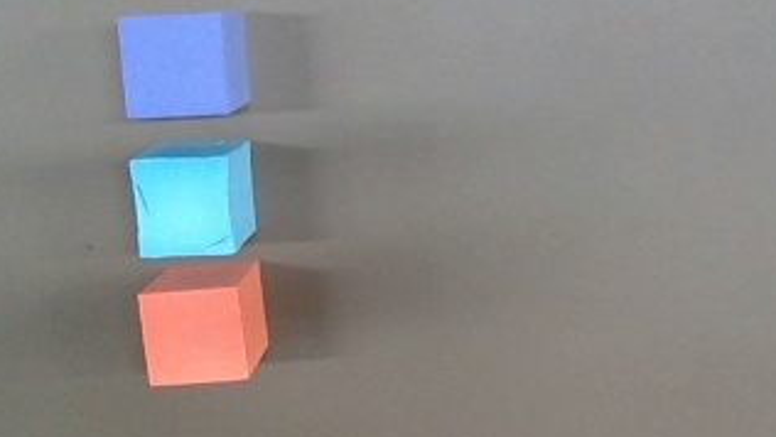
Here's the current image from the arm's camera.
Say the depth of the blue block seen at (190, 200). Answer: The depth is 56.9 centimeters.
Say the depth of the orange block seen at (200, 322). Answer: The depth is 58.5 centimeters.
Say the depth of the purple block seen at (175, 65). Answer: The depth is 55.8 centimeters.
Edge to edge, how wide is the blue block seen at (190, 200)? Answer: About 7.5 centimeters.
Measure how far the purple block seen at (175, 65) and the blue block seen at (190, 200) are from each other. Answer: About 8.1 centimeters.
